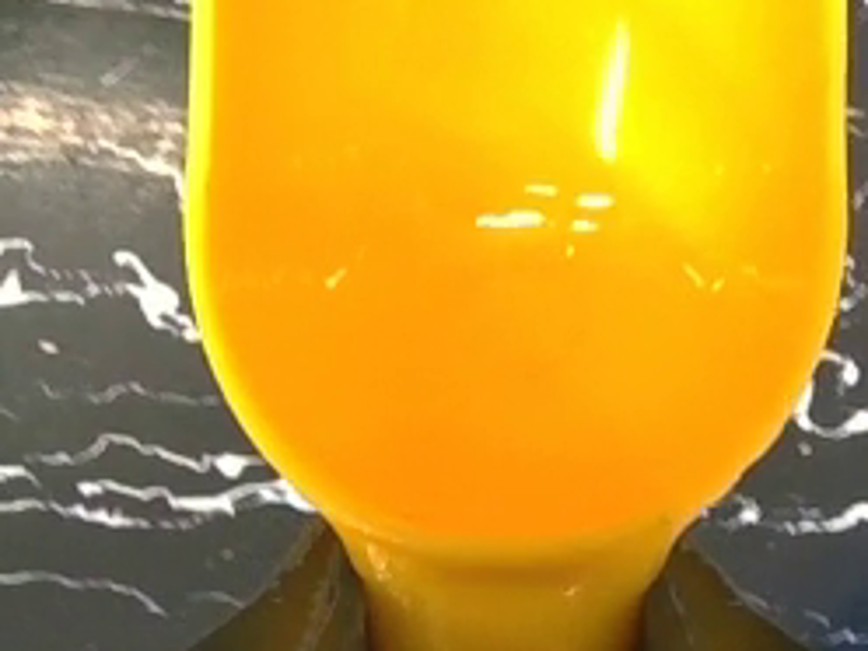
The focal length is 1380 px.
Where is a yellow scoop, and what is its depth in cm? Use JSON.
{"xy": [516, 222], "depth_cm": 11.1}
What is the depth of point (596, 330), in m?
0.112
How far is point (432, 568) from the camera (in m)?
0.113
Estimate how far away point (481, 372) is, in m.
0.112
